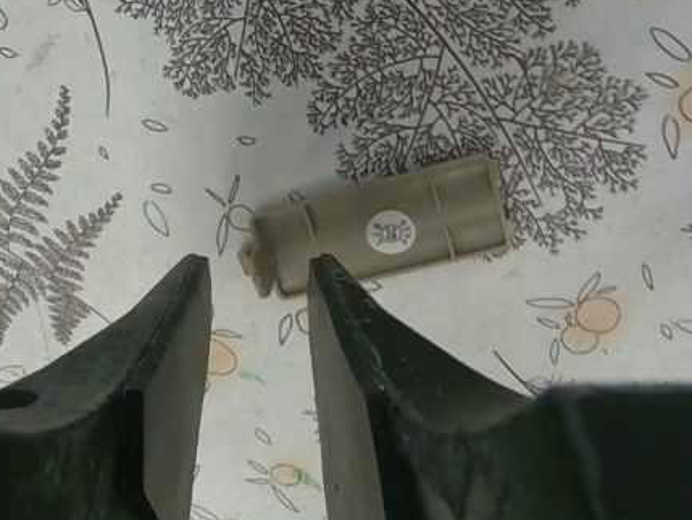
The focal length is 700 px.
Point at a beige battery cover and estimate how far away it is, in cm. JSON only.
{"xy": [418, 218], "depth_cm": 15.7}
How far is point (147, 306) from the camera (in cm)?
11.1
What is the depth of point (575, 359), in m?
0.17
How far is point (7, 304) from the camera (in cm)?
18.6
